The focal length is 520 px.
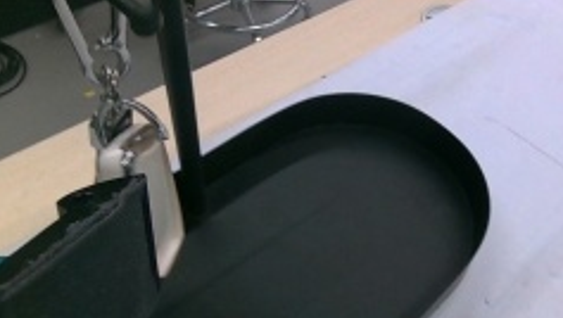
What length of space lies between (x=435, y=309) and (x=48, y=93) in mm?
1241

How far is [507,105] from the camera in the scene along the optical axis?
0.386 meters

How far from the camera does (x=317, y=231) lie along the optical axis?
1.022ft

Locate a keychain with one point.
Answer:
(117, 103)

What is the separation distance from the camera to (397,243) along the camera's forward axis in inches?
12.04

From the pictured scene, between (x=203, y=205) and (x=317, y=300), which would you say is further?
(x=203, y=205)

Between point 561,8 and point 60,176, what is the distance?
463 millimetres

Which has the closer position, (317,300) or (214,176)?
(317,300)

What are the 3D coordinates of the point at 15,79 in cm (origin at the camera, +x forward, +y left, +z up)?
(133.2, 63.6, 19.2)

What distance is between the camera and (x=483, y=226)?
0.288 metres

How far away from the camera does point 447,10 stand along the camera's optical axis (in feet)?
1.533

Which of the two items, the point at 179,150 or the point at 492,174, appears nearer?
the point at 179,150

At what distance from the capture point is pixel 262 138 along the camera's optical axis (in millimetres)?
340

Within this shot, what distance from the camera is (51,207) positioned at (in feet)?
1.130

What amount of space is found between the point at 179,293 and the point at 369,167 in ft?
0.472

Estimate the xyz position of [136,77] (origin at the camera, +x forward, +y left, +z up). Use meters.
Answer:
(1.333, 0.353, 0.203)

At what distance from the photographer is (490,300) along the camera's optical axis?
0.926 ft

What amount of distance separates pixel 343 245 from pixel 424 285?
0.053 m
